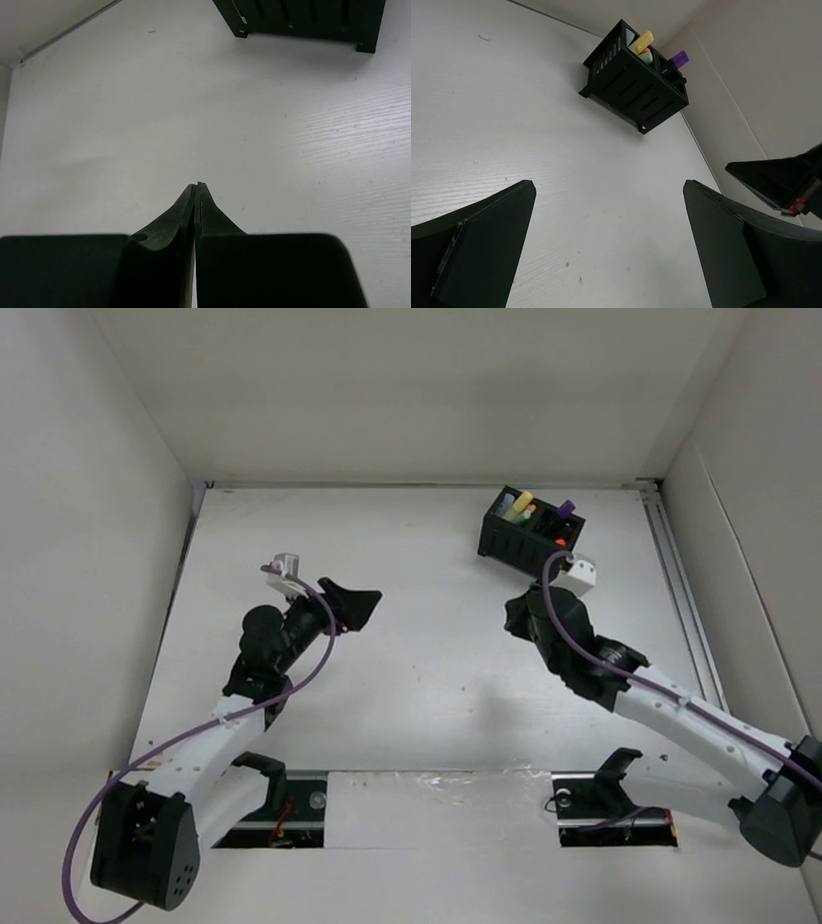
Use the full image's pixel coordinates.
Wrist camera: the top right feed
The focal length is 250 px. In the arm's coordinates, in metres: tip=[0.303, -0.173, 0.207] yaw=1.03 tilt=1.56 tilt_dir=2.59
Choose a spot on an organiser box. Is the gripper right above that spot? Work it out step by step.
Organiser box: pixel (635, 95)
Spot straight below the gripper: (494, 259)
Offset right in the image ≈ 0.156 m
Offset up in the image ≈ 0.326 m
Image right, in the arm's axes = (cos(yaw), sin(yaw)) = (cos(1.03), sin(1.03)) = (0.515, 0.857)
Image up, in the arm's axes = (-sin(yaw), cos(yaw)) = (-0.857, 0.515)
Move = offset right × image right + offset up × image up = 0.156 × (0.515, 0.857) + 0.326 × (-0.857, 0.515) = (-0.199, 0.302) m
Goal = tip + move = (0.303, -0.173) + (-0.199, 0.302) = (0.104, 0.129) m
Length of the move = √((-0.199)² + 0.302²) = 0.362 m
Lined up (within 0.02 m)? 0.362 ≥ 0.02, so no
